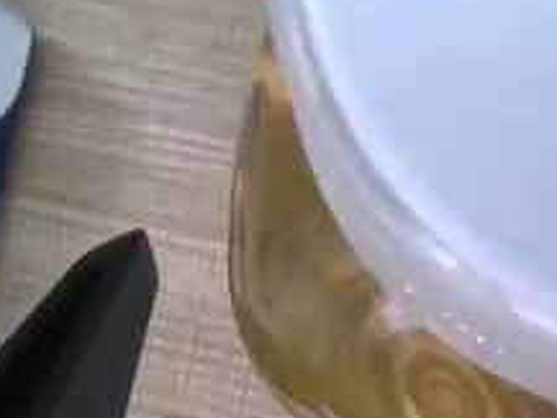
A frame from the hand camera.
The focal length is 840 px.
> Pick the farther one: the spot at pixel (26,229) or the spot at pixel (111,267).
The spot at pixel (26,229).
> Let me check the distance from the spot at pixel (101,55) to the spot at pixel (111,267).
Roughly 13.5 cm.
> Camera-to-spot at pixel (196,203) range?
Roughly 22.1 cm.
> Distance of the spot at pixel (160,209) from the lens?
Roughly 22.3 cm.
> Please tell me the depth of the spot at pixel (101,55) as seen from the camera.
Roughly 23.6 cm.
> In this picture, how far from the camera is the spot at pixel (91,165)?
Roughly 22.9 cm.
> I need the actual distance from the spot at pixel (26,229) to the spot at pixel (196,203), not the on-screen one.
Roughly 4.4 cm.
